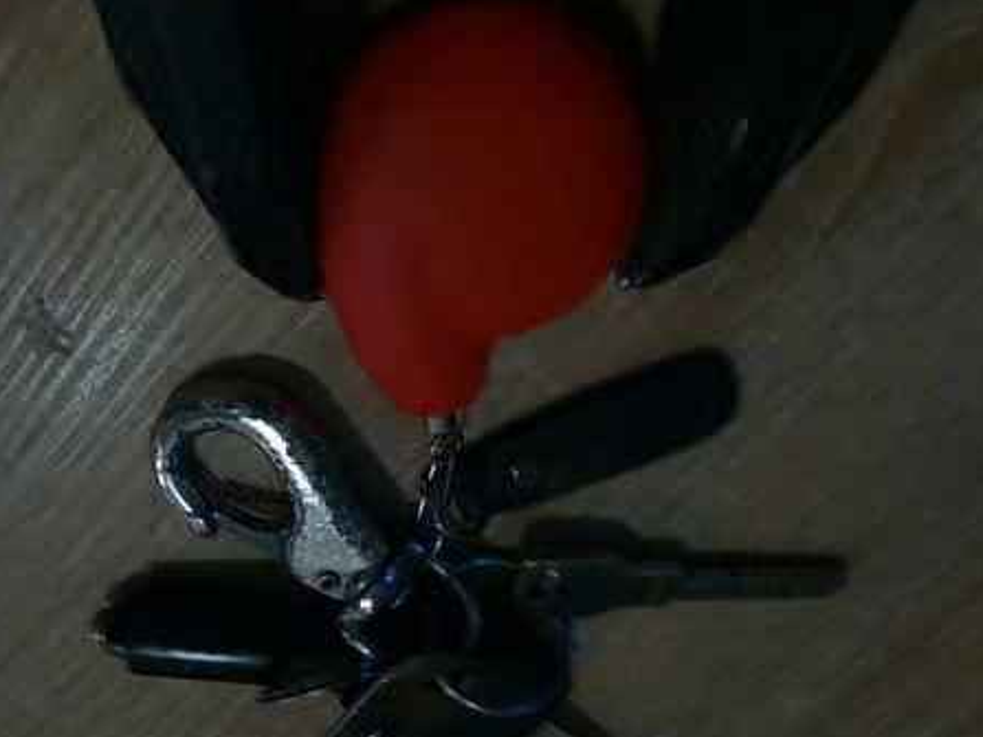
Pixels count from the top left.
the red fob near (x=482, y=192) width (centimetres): 4
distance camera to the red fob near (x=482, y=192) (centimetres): 9
